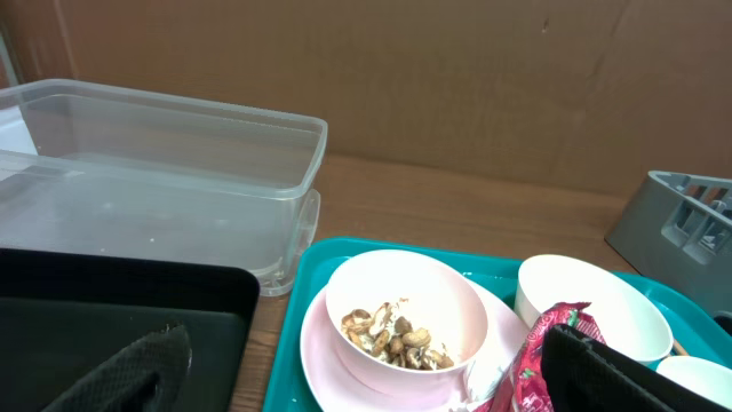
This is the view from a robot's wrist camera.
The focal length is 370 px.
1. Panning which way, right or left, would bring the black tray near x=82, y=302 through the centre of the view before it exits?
Left.
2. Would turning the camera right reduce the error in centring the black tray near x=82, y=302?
No.
